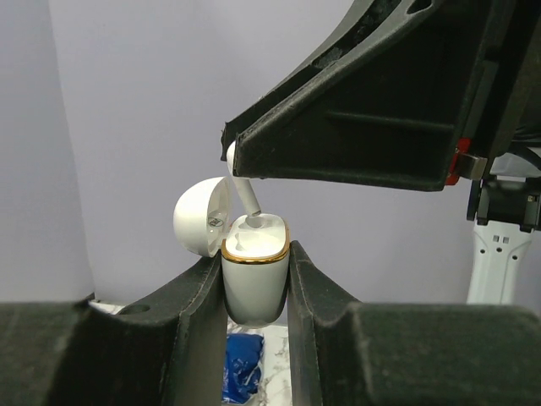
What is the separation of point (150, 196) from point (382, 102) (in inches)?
28.06

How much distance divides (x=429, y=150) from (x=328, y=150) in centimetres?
4.0

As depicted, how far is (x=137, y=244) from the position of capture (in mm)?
799

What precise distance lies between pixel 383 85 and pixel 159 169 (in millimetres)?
681

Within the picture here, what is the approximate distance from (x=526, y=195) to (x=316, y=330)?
48.3 cm

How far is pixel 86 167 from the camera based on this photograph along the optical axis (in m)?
0.766

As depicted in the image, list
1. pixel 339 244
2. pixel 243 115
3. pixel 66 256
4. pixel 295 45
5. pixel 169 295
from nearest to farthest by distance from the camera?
pixel 169 295, pixel 243 115, pixel 295 45, pixel 339 244, pixel 66 256

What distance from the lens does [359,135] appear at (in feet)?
0.401

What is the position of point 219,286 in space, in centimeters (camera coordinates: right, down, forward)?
(-1.7, 2.5, 10.6)

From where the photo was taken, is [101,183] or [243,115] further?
[101,183]

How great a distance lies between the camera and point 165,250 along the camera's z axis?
787mm

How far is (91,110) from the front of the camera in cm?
72.3

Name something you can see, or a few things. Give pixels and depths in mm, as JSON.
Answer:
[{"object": "open charging case", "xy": [254, 292], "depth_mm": 102}, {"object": "earbud", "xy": [246, 199], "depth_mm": 128}]

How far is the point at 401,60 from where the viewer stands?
116 mm

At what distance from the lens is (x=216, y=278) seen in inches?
4.07

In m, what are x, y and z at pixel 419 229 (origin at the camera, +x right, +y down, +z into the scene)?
(0.293, 0.045, 0.658)

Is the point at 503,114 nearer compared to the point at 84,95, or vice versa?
the point at 503,114

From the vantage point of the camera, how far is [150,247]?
0.793 m
